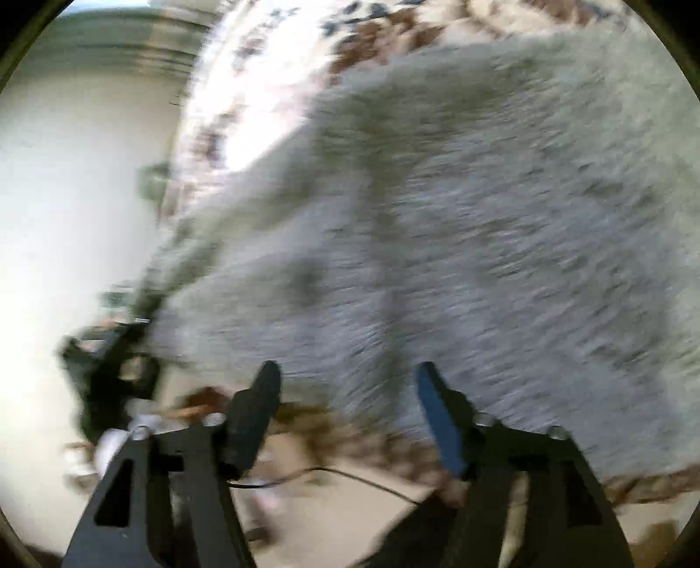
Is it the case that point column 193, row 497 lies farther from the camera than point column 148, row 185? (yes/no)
No.
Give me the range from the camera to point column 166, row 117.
142 cm.
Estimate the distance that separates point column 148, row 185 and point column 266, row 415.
211 cm.
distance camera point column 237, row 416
7 cm.
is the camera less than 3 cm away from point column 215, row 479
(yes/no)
No.
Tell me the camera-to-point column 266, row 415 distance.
8 cm.
